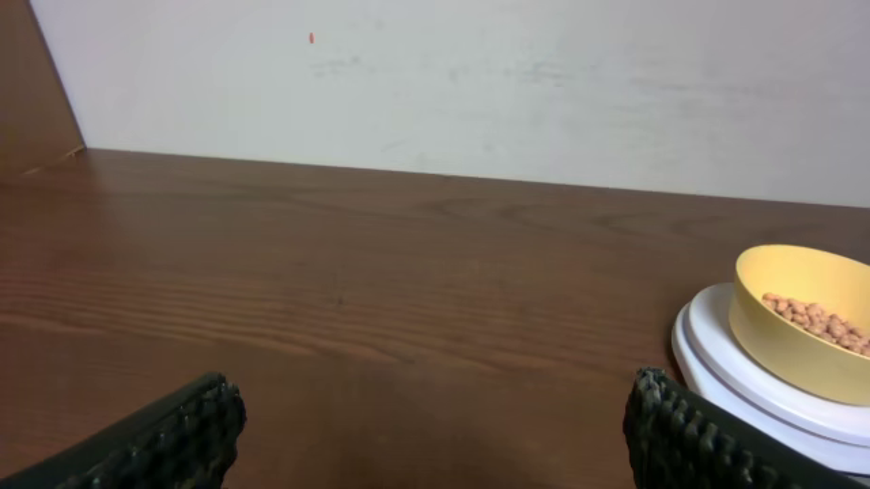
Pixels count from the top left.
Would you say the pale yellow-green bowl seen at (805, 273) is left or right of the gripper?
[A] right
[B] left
A

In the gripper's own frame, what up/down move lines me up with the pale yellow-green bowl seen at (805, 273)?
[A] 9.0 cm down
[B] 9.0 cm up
A

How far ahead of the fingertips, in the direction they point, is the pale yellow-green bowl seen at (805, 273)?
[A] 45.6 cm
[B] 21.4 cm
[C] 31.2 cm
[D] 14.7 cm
B

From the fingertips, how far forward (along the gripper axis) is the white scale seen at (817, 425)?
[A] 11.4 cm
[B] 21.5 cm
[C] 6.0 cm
A

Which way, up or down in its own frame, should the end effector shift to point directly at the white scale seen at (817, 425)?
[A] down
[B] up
A

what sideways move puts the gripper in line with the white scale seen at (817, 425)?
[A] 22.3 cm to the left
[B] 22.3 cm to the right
B

